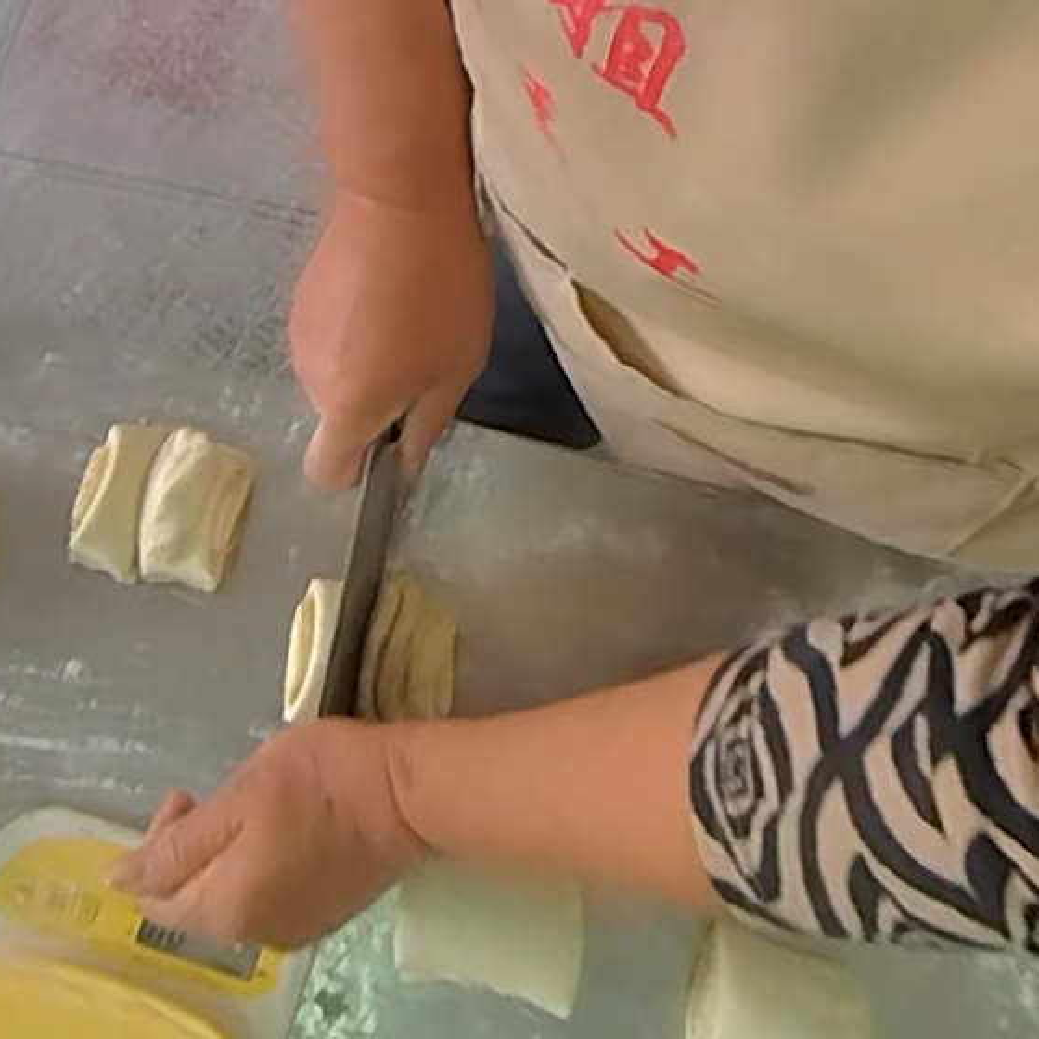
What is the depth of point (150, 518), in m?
0.480
